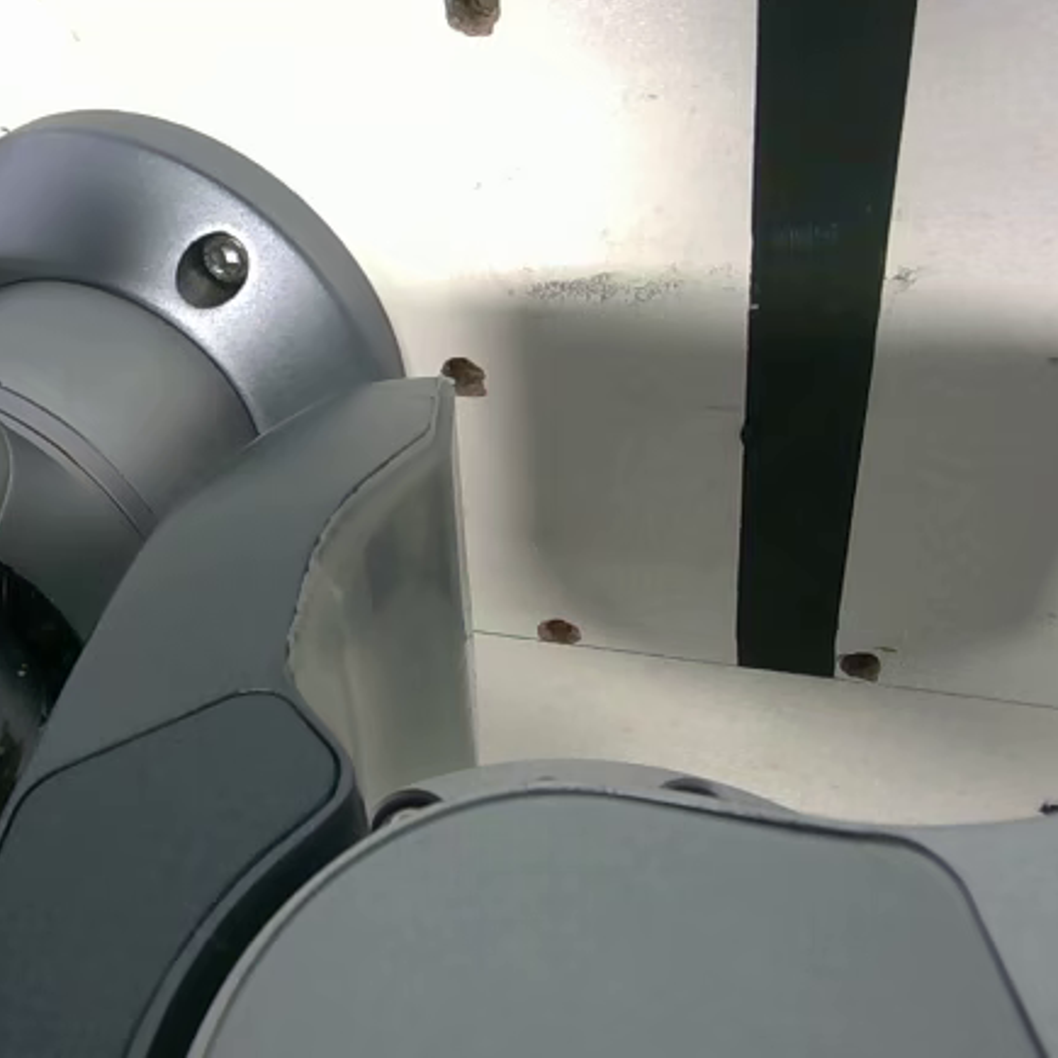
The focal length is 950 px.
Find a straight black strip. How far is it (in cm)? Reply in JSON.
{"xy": [815, 256], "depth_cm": 14.9}
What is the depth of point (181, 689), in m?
0.076
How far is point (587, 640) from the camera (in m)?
0.220
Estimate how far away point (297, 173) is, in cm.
16.7
